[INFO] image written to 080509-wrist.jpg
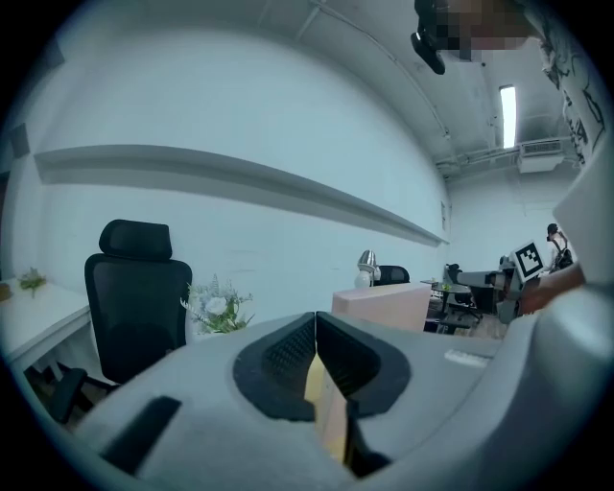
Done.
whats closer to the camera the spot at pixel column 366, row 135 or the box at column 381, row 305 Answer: In this photo, of the spot at pixel column 366, row 135 and the box at column 381, row 305, the one closer to the camera is the box at column 381, row 305.
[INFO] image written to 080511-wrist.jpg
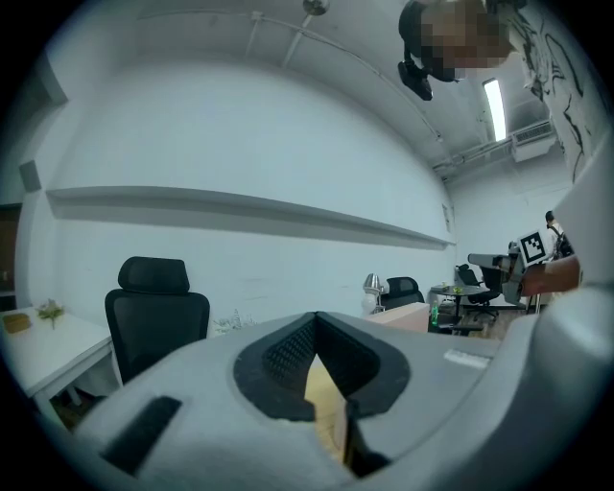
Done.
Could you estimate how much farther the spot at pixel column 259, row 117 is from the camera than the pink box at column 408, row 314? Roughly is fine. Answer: The difference in camera distance, the spot at pixel column 259, row 117 minus the pink box at column 408, row 314, is 49 centimeters.
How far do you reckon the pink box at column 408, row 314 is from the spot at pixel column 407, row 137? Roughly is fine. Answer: Straight-line distance, the pink box at column 408, row 314 to the spot at pixel column 407, row 137: 275 centimeters.
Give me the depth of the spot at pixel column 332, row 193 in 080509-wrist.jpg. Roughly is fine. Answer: From the lens, the spot at pixel column 332, row 193 in 080509-wrist.jpg is about 88 centimeters away.
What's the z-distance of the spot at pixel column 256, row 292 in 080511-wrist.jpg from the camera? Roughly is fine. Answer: The depth of the spot at pixel column 256, row 292 in 080511-wrist.jpg is 75 centimeters.
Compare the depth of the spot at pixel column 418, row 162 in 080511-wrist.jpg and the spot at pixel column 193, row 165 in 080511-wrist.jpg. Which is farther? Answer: Of the spot at pixel column 418, row 162 in 080511-wrist.jpg and the spot at pixel column 193, row 165 in 080511-wrist.jpg, the more distant from the viewpoint is the spot at pixel column 418, row 162 in 080511-wrist.jpg.
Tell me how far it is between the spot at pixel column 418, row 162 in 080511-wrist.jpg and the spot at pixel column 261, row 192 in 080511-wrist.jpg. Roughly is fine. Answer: From the spot at pixel column 418, row 162 in 080511-wrist.jpg to the spot at pixel column 261, row 192 in 080511-wrist.jpg it is 257 centimeters.
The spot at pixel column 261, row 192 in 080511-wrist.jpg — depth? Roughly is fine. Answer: Relative to the camera, the spot at pixel column 261, row 192 in 080511-wrist.jpg sits at a depth of 68 centimeters.
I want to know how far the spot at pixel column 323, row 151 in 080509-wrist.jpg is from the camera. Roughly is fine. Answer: Along the camera's viewing axis, the spot at pixel column 323, row 151 in 080509-wrist.jpg is 78 centimeters out.
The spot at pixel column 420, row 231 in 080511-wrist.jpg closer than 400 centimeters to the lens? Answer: Yes.
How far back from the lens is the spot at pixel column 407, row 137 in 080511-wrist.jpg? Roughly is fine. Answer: By my estimate, the spot at pixel column 407, row 137 in 080511-wrist.jpg is 176 centimeters from the camera.
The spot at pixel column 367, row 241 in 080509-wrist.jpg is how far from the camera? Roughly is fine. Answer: From where the picture was taken, the spot at pixel column 367, row 241 in 080509-wrist.jpg is about 118 centimeters away.
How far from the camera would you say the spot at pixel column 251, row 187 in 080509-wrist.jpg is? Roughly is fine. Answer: Seen from the camera, the spot at pixel column 251, row 187 in 080509-wrist.jpg lies at a depth of 72 centimeters.
